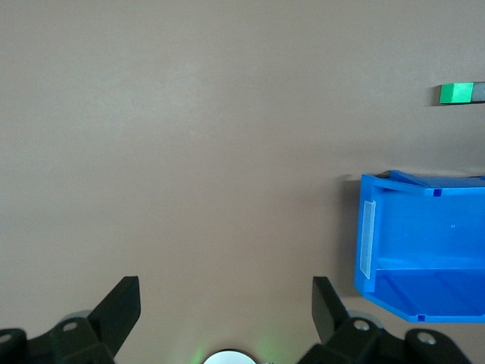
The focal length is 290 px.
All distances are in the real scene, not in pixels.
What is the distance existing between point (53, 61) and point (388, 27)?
0.648 metres

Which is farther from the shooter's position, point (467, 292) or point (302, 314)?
point (302, 314)

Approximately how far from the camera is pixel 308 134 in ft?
1.932

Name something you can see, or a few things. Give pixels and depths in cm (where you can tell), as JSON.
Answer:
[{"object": "green cube", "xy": [456, 93], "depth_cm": 53.5}, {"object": "blue bin", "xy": [394, 227], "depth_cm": 62.2}, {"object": "black cube", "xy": [478, 91]}]

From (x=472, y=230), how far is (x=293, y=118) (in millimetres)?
449

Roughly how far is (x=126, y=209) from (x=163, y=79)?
287 mm

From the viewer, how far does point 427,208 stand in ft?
2.003

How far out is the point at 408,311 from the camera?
51.9 cm

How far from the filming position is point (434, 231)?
62.1 centimetres

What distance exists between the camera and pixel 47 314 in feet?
2.310

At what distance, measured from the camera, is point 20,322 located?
0.711m

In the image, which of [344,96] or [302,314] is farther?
[302,314]

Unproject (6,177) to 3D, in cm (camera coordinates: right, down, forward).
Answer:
(-51.8, -1.8, 63.3)

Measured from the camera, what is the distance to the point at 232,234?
0.641 m

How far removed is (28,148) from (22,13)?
25.9cm

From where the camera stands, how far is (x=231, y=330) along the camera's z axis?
0.693m

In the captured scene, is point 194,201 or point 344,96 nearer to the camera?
point 344,96

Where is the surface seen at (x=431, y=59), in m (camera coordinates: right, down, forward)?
(0.352, -0.239, 0.549)
